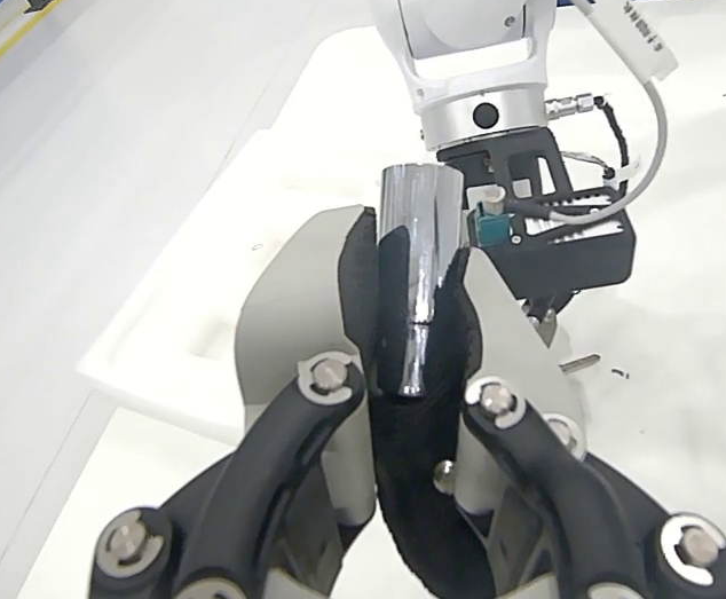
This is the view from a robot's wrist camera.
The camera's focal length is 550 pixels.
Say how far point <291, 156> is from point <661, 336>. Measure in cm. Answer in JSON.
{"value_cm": 38.0}
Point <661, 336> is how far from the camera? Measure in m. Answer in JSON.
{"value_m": 0.368}
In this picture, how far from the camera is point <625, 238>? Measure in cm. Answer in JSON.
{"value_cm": 21.0}
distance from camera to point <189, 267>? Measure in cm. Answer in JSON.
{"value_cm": 49.3}
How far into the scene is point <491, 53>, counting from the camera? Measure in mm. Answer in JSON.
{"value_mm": 290}
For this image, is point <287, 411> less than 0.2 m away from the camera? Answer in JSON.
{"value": true}
